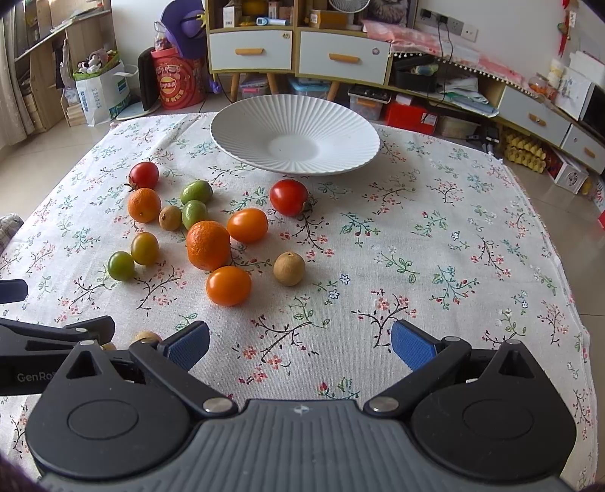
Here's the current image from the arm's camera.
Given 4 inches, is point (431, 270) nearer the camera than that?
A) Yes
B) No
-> B
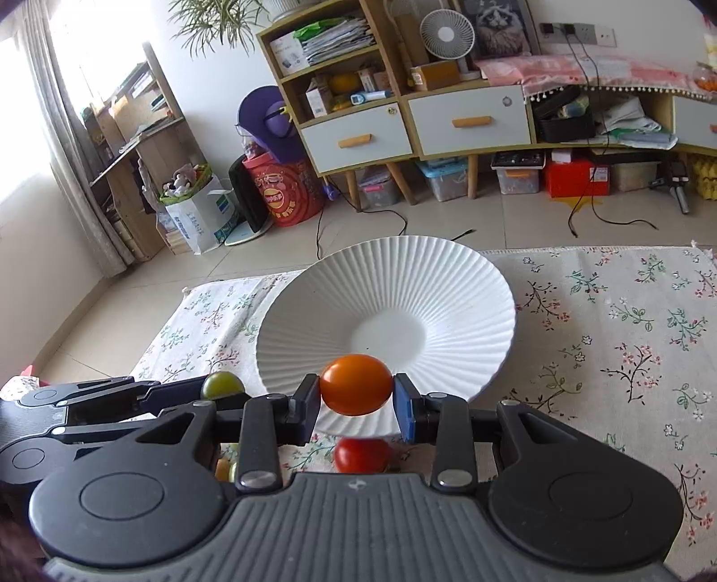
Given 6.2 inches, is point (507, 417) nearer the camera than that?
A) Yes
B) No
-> A
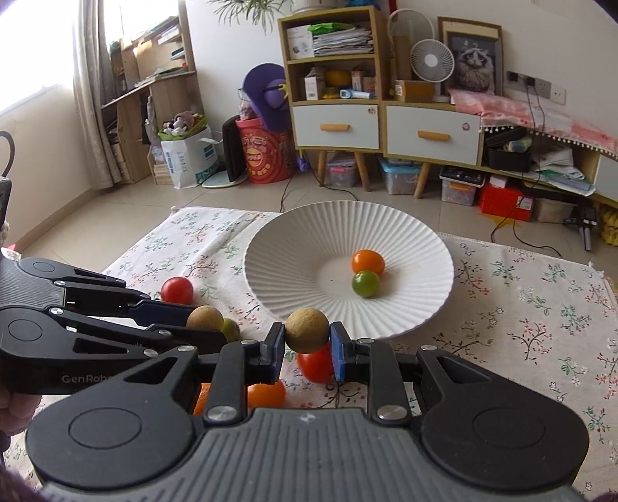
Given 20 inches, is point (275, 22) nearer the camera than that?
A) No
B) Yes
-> A
